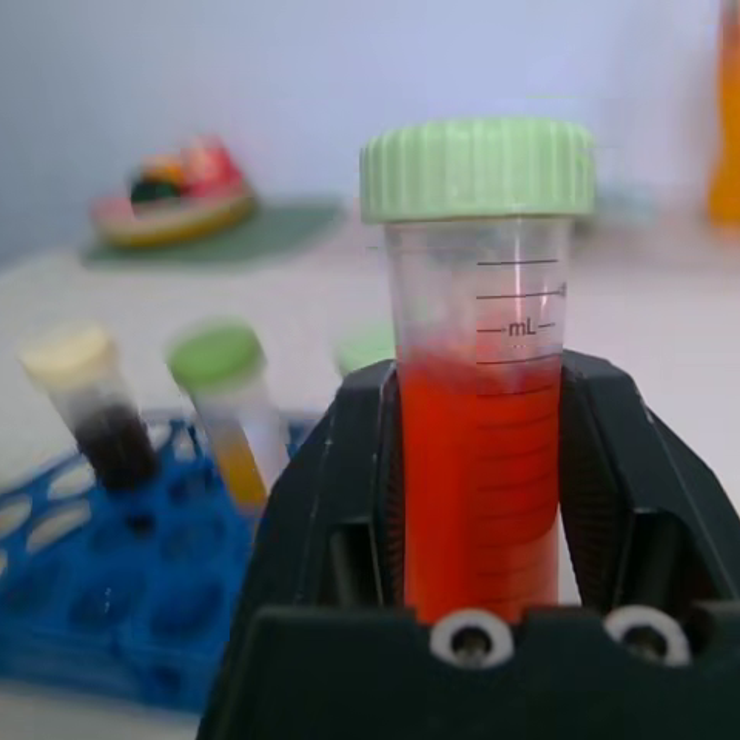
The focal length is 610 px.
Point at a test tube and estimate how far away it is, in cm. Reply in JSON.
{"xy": [73, 363], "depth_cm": 23.3}
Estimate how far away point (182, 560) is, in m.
0.237
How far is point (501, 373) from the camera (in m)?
0.084
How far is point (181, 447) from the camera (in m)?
0.298
